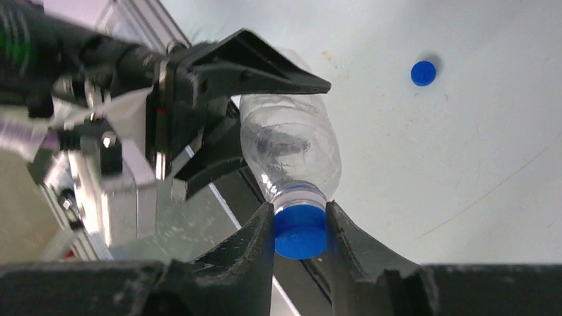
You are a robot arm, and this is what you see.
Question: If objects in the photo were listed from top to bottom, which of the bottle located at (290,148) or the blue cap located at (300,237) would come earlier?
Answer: The bottle.

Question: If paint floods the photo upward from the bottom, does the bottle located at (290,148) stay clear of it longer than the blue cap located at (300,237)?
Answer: Yes.

